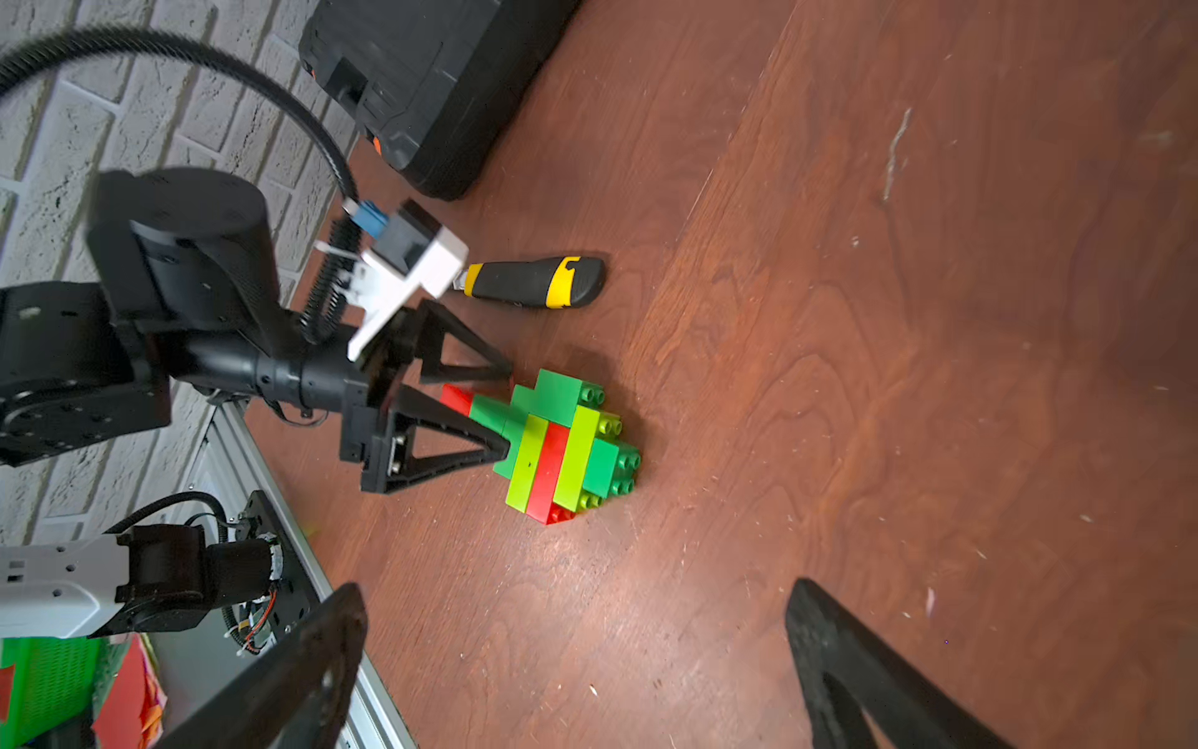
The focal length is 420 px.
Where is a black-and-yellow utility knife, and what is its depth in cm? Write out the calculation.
Position in the image: (555, 282)
Edges: (528, 261), (531, 306)
Size in pixels = sqrt((531 - 528)**2 + (306 - 261)**2) = 45 px
Actual size ~ 3.6 cm
Depth = focal length * actual size / size in pixels = 420 * 3.6 / 45 = 33.6 cm
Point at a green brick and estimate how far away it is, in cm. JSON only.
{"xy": [534, 427], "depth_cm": 30.0}
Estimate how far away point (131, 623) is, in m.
0.386
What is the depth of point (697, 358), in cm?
28.0
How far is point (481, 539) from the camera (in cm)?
35.0
